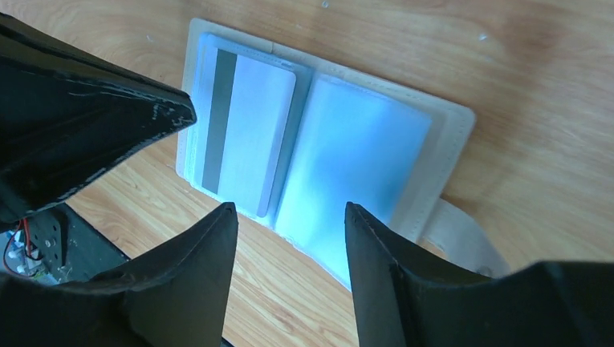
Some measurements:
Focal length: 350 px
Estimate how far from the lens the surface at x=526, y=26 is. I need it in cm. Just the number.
12.6
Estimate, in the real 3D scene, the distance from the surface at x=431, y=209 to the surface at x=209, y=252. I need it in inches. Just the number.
4.1
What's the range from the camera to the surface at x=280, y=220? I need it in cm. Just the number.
19.5
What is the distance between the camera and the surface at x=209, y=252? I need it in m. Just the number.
0.099
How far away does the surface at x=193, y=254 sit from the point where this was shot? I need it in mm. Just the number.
87
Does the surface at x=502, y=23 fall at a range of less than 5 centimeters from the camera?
No.
